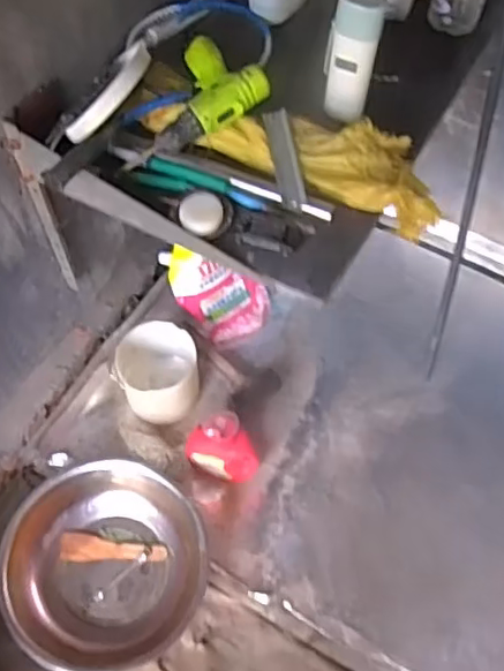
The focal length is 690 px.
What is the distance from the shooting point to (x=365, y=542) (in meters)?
1.33

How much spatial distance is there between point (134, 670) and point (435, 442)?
729 mm

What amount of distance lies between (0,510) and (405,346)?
887 millimetres

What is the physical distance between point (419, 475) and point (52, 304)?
31.33 inches

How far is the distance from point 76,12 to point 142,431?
31.35 inches

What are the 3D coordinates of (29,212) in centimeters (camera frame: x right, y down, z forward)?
(-34.7, -19.1, 106.9)

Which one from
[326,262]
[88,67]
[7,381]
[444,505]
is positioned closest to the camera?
[326,262]

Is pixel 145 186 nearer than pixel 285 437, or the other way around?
pixel 145 186

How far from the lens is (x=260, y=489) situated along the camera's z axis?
1350 millimetres

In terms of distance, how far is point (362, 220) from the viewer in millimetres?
941

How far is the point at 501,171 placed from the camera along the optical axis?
1.47m

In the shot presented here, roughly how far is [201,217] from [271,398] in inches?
22.51

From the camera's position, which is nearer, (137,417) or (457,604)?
(457,604)

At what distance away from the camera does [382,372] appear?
1.48m

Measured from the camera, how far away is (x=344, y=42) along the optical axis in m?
0.95

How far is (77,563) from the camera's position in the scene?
128.5cm

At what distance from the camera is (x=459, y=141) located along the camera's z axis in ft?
4.73

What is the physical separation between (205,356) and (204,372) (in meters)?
0.04

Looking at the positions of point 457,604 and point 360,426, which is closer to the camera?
point 457,604

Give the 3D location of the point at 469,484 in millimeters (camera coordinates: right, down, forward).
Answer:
(438, 300, 1383)

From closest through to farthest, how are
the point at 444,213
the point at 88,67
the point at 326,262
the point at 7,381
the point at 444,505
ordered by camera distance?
the point at 326,262, the point at 88,67, the point at 7,381, the point at 444,505, the point at 444,213

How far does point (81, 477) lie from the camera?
4.263 feet

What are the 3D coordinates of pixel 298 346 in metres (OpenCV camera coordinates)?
(0.099, 0.024, 1.476)
